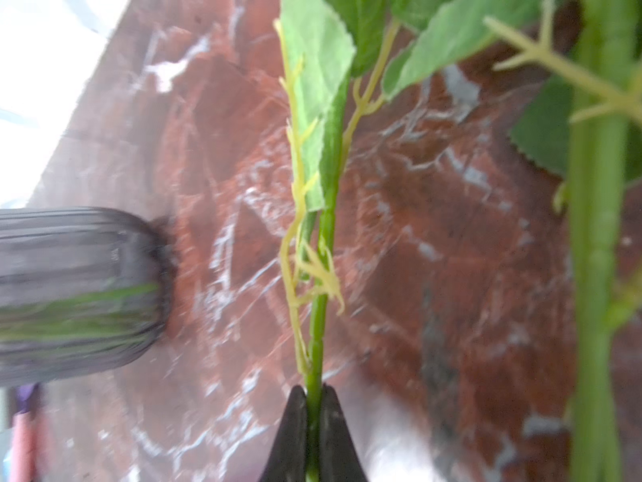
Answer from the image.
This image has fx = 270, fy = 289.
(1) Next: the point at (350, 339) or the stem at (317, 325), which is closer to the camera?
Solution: The stem at (317, 325), by the look of it.
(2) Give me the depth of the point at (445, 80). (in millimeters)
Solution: The point at (445, 80) sits about 92 millimeters away.
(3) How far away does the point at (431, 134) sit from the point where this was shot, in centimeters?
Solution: It's 9.4 centimeters away.
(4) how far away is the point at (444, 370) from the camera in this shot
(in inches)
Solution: Approximately 3.6 inches.
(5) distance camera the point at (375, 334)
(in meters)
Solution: Roughly 0.104 meters.
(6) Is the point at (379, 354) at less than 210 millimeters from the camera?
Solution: yes
